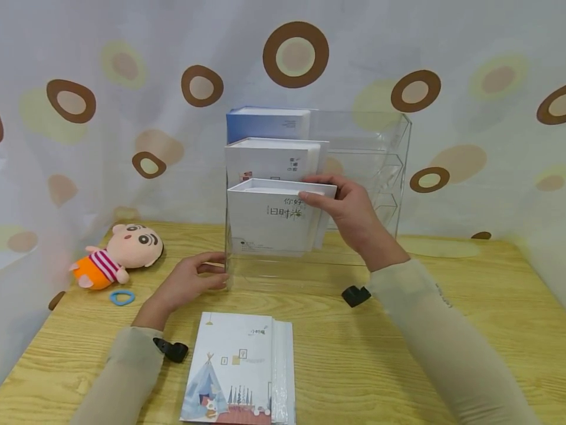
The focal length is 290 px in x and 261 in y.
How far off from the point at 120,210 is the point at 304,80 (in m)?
0.545

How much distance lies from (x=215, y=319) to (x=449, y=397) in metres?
0.353

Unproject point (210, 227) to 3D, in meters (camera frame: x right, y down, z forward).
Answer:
(-0.185, 0.042, 0.736)

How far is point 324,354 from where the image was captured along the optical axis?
0.509 meters

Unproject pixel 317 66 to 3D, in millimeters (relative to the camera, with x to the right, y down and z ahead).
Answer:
(54, -254, 467)

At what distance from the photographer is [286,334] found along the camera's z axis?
0.520 metres

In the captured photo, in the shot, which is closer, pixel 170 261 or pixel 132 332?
pixel 132 332

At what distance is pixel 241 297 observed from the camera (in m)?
0.585

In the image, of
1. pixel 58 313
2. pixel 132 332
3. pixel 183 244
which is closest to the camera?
pixel 132 332

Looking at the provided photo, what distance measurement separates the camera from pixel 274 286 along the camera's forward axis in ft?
1.998

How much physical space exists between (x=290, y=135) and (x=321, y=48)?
0.484 feet

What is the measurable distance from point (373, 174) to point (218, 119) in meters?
0.328

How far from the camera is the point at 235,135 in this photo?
476mm

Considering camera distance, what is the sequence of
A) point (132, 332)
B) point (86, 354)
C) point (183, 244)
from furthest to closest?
point (183, 244) → point (86, 354) → point (132, 332)

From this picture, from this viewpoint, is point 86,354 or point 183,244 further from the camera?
point 183,244

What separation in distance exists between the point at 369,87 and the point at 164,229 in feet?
1.872

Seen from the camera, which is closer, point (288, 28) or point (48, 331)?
point (288, 28)

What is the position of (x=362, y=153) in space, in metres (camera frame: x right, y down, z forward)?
(0.154, -0.126, 0.579)

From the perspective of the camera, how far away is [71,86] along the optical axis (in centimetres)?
41.3

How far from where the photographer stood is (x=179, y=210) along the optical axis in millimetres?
724

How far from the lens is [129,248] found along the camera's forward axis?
576 millimetres

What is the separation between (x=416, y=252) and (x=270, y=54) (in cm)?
55.4

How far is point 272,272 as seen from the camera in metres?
0.628
